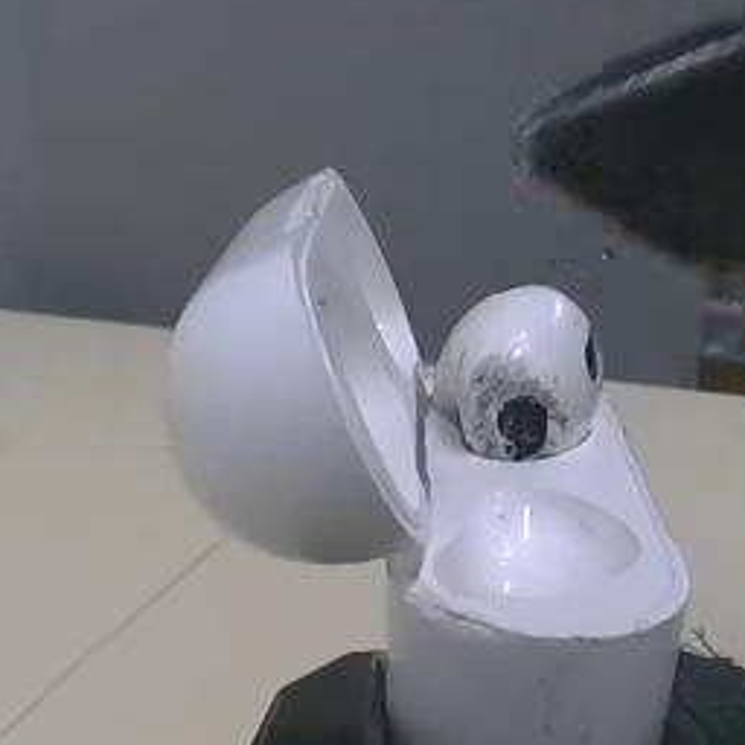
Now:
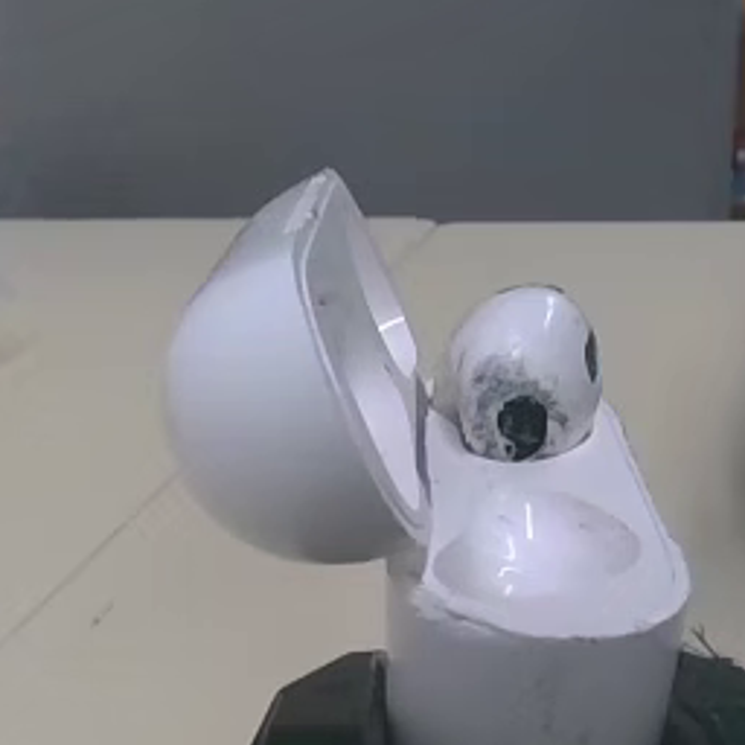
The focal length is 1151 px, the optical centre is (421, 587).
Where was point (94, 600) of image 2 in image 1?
[51, 728]
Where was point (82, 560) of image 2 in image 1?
[42, 682]
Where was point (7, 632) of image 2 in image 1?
out of view
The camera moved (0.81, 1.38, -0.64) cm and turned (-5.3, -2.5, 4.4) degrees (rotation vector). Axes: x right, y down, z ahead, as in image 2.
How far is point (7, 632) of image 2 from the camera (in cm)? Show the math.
Same point in image 1: out of view, so can't triangulate
Depth ≈ 33.6 cm
